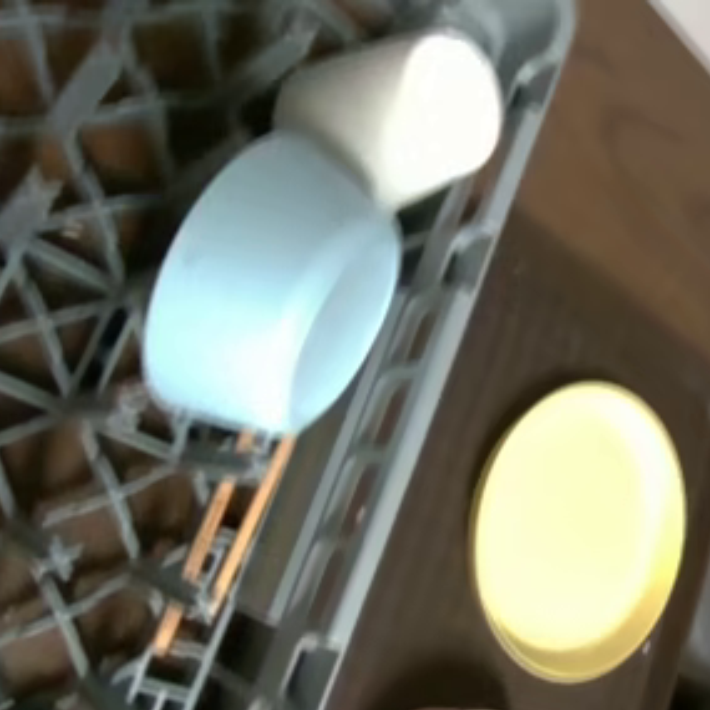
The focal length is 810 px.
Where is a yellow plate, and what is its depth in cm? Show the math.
Location: (581, 487)
Edge pixels: (577, 384), (577, 681)
Size in pixels = 681 - 384 = 297 px
True size ≈ 18.7 cm
Distance from the camera = focal length × true size / size in pixels = 810 × 18.7 / 297 = 51.0 cm
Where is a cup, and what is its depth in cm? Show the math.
Location: (277, 272)
Edge pixels: (210, 417), (336, 165)
Size in pixels = √((336 - 210)² + (417 - 165)²) = 282 px
True size ≈ 10.3 cm
Distance from the camera = focal length × true size / size in pixels = 810 × 10.3 / 282 = 29.6 cm
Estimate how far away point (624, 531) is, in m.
0.549
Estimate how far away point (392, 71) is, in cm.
32.6
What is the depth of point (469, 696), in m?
0.479
